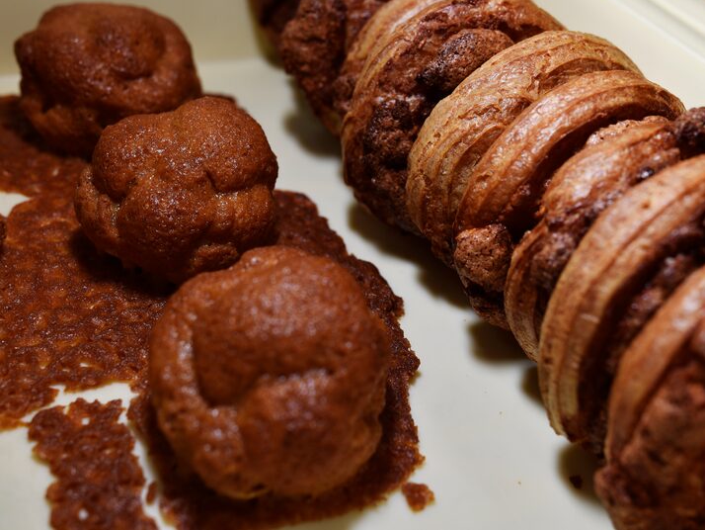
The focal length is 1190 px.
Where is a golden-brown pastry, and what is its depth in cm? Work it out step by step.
Location: (532, 171)
Endpoints: (457, 270), (621, 70)
Size in the image = √((621 − 457)² + (270 − 70)²) = 259 px
Physical size ≈ 8.5 cm
Distance = focal length × physical size / size in the image = 1190 × 8.5 / 259 = 39.1 cm
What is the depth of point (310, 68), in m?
0.503
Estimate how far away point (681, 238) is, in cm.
34.5
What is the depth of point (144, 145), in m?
0.432
